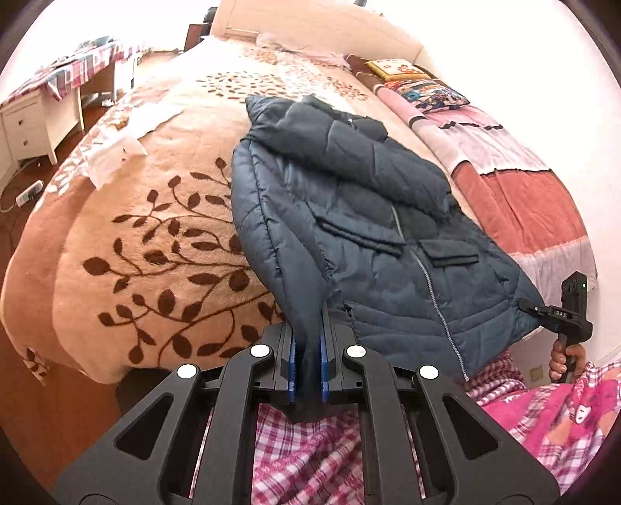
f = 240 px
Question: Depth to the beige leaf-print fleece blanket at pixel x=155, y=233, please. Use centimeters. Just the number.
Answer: 22.4

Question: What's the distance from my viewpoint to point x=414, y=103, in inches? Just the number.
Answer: 37.2

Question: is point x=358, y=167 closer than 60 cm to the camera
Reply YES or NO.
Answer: YES

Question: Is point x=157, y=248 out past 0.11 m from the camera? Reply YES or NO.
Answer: YES

